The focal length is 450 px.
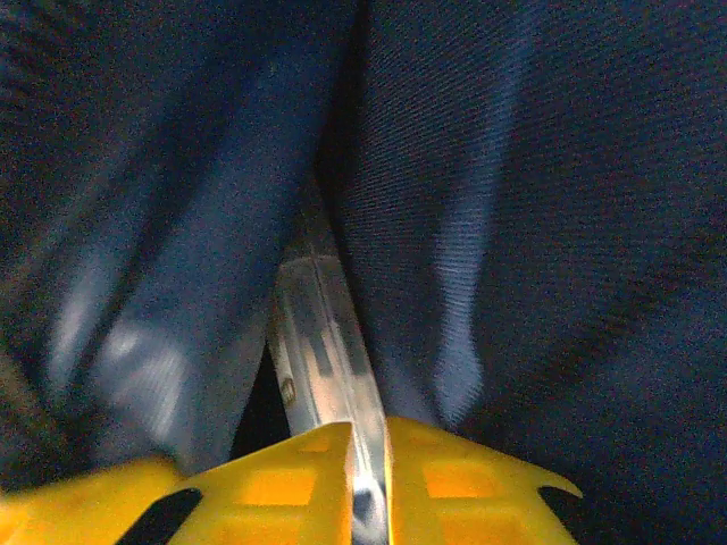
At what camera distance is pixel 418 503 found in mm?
60

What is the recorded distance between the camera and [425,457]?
0.07 metres

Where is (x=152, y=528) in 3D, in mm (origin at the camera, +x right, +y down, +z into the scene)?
(-27, 32, 55)

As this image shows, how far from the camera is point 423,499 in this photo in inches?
2.40

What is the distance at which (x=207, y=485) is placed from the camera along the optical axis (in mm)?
66

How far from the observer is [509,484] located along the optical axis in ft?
0.21

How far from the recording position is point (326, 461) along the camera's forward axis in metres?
0.07

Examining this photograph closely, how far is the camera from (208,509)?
0.06m

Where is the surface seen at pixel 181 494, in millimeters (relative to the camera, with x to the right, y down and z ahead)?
(-26, 32, 63)

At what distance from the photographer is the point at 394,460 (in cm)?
7.2

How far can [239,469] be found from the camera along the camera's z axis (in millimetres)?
70
